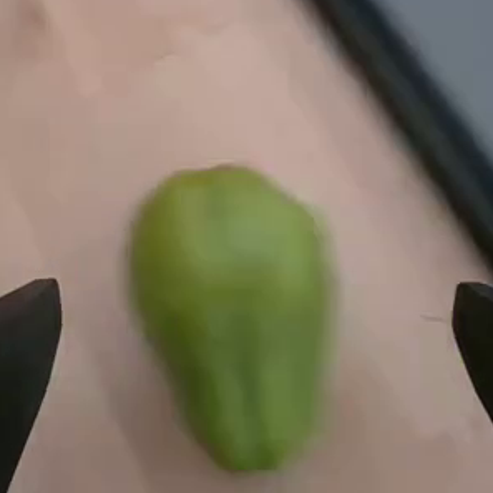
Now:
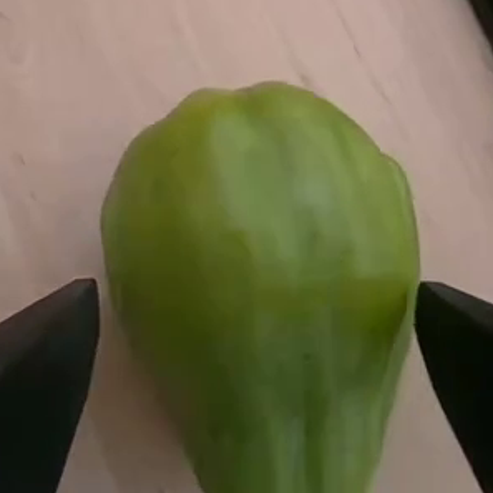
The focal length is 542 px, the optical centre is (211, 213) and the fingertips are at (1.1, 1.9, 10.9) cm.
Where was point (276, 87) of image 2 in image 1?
[225, 167]
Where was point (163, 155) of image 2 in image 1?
[154, 216]
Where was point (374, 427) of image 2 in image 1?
[304, 382]
